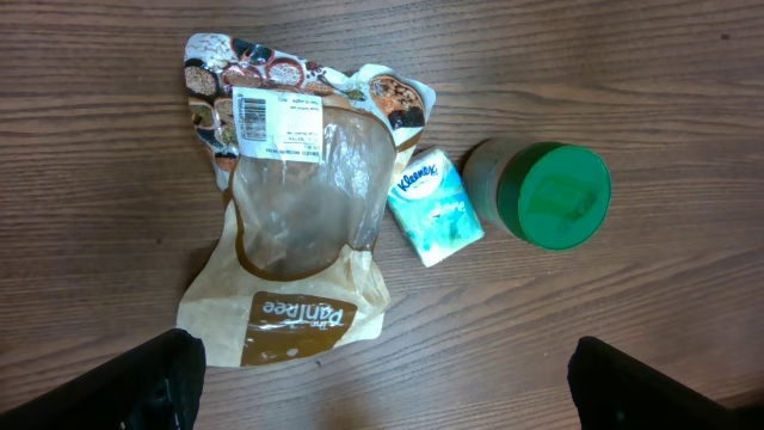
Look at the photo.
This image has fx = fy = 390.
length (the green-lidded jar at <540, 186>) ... 9.5 cm
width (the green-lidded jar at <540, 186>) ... 6.0 cm
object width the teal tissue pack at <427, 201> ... 5.2 cm
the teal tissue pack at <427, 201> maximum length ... 7.3 cm
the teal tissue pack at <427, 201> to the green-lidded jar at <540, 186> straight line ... 7.7 cm
